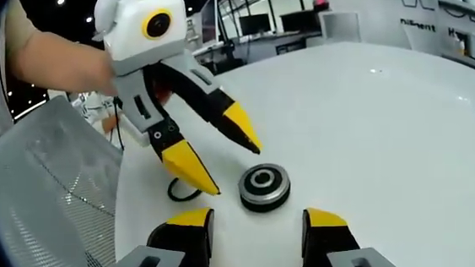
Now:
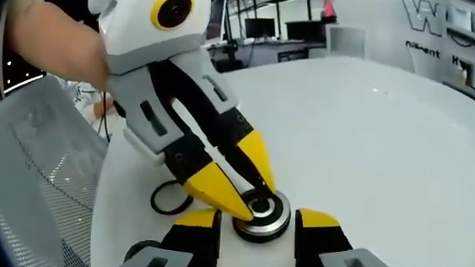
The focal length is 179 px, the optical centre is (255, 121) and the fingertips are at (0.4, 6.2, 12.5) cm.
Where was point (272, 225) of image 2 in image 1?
[273, 194]
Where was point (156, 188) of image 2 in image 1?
[172, 181]
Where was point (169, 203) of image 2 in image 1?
[183, 191]
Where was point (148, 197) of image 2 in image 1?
[164, 189]
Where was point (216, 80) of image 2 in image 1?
[201, 71]
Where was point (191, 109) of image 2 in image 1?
[185, 98]
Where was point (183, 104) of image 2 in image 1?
[179, 95]
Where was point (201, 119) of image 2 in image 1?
[194, 104]
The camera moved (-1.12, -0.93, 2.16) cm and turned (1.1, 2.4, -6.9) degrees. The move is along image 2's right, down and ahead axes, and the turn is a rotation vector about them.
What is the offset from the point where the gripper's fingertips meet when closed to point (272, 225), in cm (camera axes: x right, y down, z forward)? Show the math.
In image 1: (273, 194)
Lens distortion: too large to triangulate
Depth by eye ≈ 10.2 cm
Right of the camera ≈ 1.1 cm
Down from the camera ≈ 6.8 cm
Offset = (right, down, depth) - fingertips = (1.1, 6.8, 10.2) - (0.4, 6.2, 12.5) = (0.7, 0.6, -2.3) cm
Between the fingers? yes
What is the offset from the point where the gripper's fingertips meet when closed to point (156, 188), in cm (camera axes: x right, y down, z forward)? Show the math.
In image 1: (172, 181)
Lens distortion: too large to triangulate
Depth by eye ≈ 15.4 cm
Right of the camera ≈ -10.1 cm
Down from the camera ≈ 6.9 cm
Offset = (right, down, depth) - fingertips = (-10.1, 6.9, 15.4) - (0.4, 6.2, 12.5) = (-10.5, 0.7, 2.9) cm
Between the fingers? no
